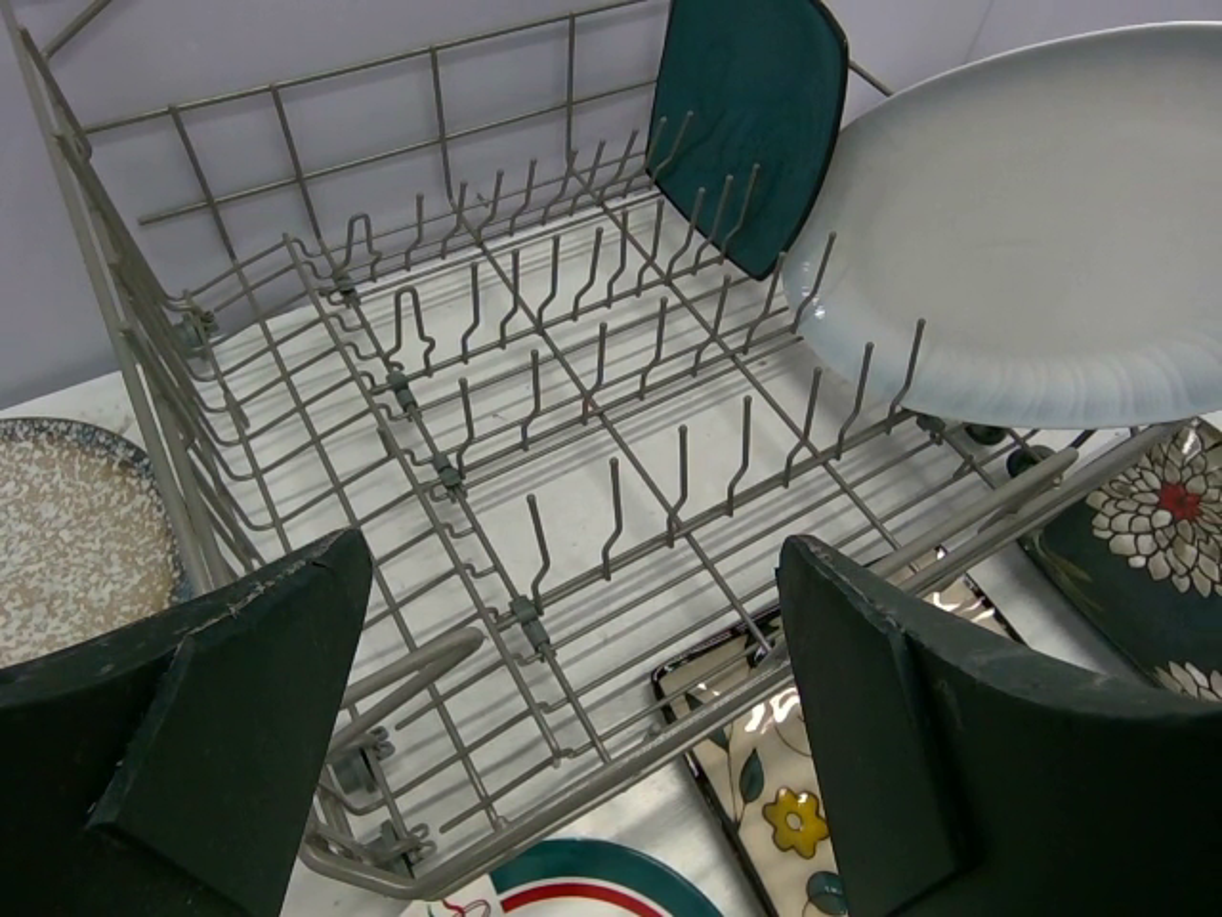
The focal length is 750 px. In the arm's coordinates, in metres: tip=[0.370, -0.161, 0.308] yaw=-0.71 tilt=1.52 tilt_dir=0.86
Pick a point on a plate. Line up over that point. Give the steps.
Plate: pixel (1024, 201)
Going straight down, the gripper lands at: (553, 832)
Gap right in the image: about 0.239 m
Gap up in the image: about 0.278 m
Image right, in the arm's axes = (cos(yaw), sin(yaw)) = (cos(-0.71), sin(-0.71)) = (0.758, -0.652)
Image up, in the arm's axes = (-sin(yaw), cos(yaw)) = (0.652, 0.758)
Move = gap right * image right + gap up * image up = 0.239 * (0.758, -0.652) + 0.278 * (0.652, 0.758) = (0.362, 0.055) m
Target = tip + move = (0.370, -0.161) + (0.362, 0.055) = (0.732, -0.106) m
Distance to move = sqrt(0.362^2 + 0.055^2) = 0.366 m
Lined up before the move (within 0.02 m)? 0.366 >= 0.02, so no
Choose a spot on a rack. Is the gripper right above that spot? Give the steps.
Rack: pixel (575, 428)
Going straight down, the gripper lands at: (553, 832)
Gap right in the image: about 0.005 m
Gap up in the image: about 0.258 m
Image right, in the arm's axes = (cos(yaw), sin(yaw)) = (cos(-0.71), sin(-0.71)) = (0.758, -0.652)
Image up, in the arm's axes = (-sin(yaw), cos(yaw)) = (0.652, 0.758)
Move = gap right * image right + gap up * image up = 0.005 * (0.758, -0.652) + 0.258 * (0.652, 0.758) = (0.172, 0.192) m
Target = tip + move = (0.370, -0.161) + (0.172, 0.192) = (0.542, 0.031) m
Distance to move = sqrt(0.172^2 + 0.192^2) = 0.258 m
Lined up (within 0.02 m)? 0.258 >= 0.02, so no
